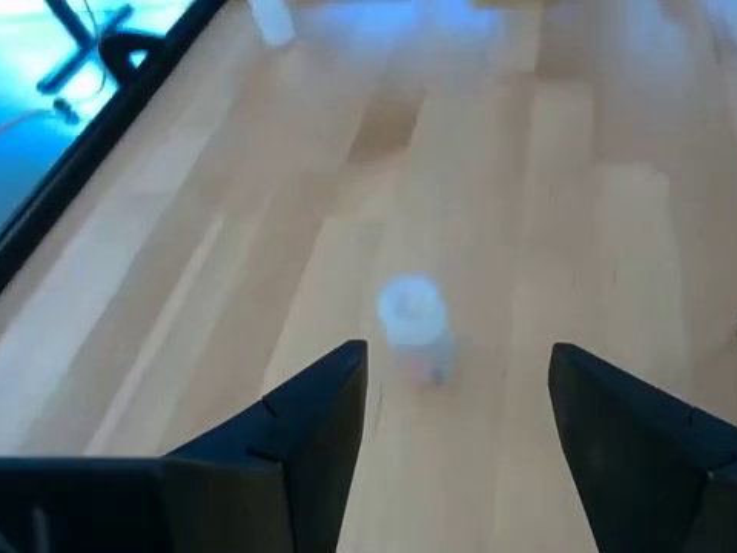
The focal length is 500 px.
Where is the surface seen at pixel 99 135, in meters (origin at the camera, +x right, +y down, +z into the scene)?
(-0.250, -0.131, 0.488)

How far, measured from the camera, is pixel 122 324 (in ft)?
1.176

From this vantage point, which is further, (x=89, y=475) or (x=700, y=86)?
(x=700, y=86)

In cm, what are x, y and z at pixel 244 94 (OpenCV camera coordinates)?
(-11.9, -17.8, 49.9)

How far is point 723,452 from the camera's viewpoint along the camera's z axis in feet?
0.184

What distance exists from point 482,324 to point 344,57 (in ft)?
1.098

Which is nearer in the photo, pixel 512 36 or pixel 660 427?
pixel 660 427

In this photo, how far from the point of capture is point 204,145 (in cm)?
46.2

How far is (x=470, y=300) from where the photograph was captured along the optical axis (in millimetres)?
300

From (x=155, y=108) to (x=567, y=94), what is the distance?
397 millimetres

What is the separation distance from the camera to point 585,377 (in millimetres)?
83

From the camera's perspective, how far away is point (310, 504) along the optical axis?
0.215ft

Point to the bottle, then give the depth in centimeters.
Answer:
[415, 324], 24.7 centimeters

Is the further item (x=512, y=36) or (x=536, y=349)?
(x=512, y=36)

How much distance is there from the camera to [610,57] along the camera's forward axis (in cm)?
40.5

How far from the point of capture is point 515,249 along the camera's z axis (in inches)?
12.35

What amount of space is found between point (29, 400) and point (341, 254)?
8.72 inches

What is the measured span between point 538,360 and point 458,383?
0.151ft
